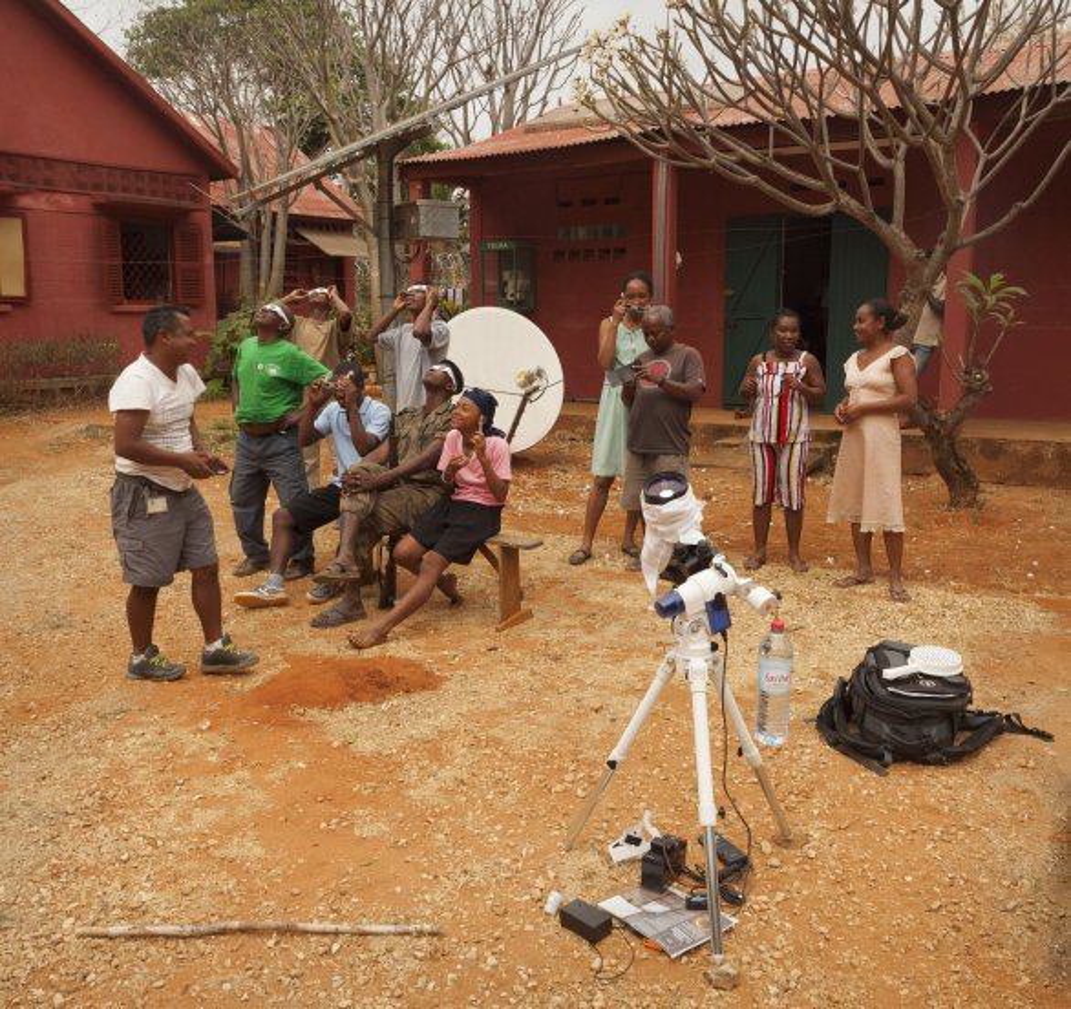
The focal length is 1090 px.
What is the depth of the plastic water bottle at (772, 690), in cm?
318.9
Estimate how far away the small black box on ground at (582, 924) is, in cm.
304.1
